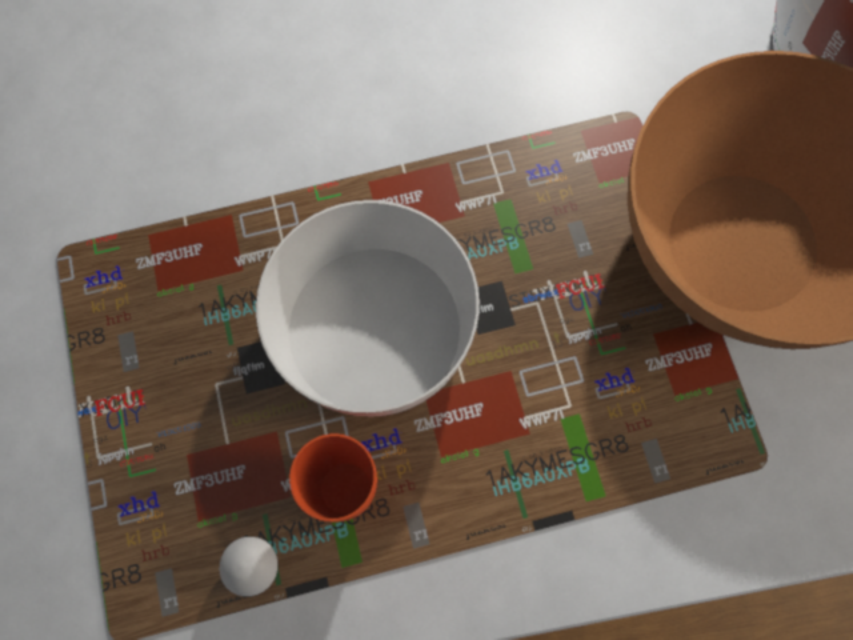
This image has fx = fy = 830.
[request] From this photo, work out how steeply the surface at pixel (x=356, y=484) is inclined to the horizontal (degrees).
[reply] Approximately 0°.
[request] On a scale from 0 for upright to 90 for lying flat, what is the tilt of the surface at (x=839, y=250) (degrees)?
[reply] Approximately 44°.
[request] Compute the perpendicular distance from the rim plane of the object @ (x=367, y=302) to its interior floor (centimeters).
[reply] Approximately 6.6 centimeters.
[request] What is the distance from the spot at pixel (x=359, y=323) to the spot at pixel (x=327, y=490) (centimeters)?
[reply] Approximately 12.9 centimeters.
